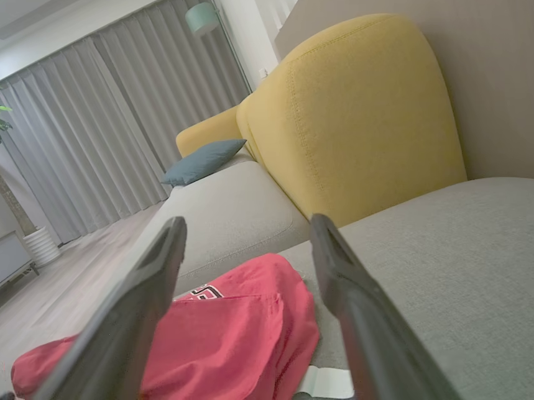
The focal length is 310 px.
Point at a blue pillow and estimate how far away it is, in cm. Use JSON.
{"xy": [214, 153], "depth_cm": 182.7}
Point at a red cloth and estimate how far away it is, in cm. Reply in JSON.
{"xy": [234, 340], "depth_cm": 25.7}
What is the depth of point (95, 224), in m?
3.938
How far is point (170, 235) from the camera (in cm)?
9.7
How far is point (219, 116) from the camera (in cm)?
293.4
